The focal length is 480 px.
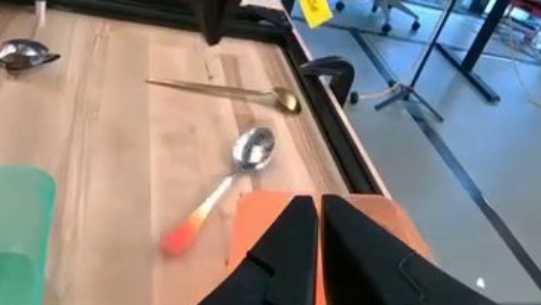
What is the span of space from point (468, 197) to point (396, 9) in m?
2.068

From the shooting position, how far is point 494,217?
2.010m

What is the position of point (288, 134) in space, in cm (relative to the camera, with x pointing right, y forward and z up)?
(1.9, 51.0, 2.0)

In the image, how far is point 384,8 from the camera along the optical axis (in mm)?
3526

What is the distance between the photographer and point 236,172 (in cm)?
43.7

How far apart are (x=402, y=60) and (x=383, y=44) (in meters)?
0.212

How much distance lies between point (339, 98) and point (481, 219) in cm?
160.0

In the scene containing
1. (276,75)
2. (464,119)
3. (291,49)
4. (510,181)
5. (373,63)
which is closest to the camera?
(276,75)

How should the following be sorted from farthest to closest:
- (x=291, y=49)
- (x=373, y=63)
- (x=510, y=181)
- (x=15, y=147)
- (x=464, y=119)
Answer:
(x=373, y=63) > (x=464, y=119) > (x=510, y=181) > (x=291, y=49) > (x=15, y=147)

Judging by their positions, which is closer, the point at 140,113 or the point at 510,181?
the point at 140,113

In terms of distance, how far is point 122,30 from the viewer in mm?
593

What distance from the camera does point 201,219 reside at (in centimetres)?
38.2

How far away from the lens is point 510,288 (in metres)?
1.693

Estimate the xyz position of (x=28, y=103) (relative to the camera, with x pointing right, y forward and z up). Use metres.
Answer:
(-0.221, 0.434, 0.045)

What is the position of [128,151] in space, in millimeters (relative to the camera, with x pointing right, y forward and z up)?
(-125, 419, 1)

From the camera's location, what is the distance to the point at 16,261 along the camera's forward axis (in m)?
0.307

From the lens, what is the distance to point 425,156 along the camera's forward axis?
2.266m

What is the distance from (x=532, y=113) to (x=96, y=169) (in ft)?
10.551

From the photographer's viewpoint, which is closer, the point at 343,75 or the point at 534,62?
the point at 343,75

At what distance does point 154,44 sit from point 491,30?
317.2 centimetres

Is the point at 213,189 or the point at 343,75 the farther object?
the point at 343,75

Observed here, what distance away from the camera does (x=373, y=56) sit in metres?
3.051

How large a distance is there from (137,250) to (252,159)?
6.07 inches
